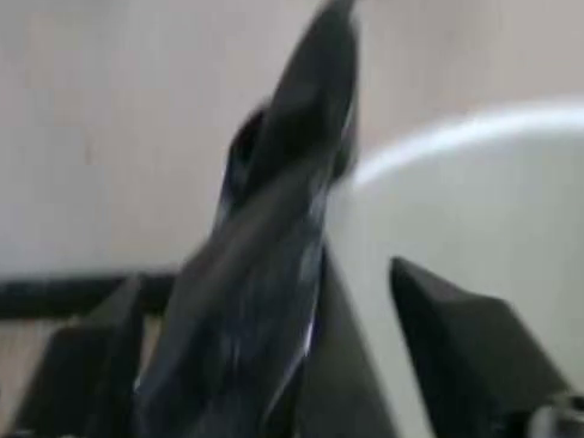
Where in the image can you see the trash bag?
(239, 348)

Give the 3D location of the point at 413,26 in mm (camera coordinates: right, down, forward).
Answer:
(75, -91, 382)

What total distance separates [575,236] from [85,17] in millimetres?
338

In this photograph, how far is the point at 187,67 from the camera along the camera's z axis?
16.81 inches

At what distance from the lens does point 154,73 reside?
435 millimetres

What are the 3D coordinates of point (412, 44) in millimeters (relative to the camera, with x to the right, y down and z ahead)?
(76, -84, 390)

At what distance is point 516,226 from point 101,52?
12.54 inches

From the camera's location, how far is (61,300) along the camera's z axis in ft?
2.000

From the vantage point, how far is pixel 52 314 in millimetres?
618

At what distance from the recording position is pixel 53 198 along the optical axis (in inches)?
20.94

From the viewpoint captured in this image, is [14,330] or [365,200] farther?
[14,330]

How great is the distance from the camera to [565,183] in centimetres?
22.7

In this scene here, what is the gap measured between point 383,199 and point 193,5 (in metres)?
0.219

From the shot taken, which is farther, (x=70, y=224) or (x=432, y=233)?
(x=70, y=224)

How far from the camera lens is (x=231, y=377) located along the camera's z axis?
11.2 centimetres

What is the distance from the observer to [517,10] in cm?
36.6

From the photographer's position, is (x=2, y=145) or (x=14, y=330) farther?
(x=14, y=330)

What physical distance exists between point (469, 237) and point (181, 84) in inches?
10.26
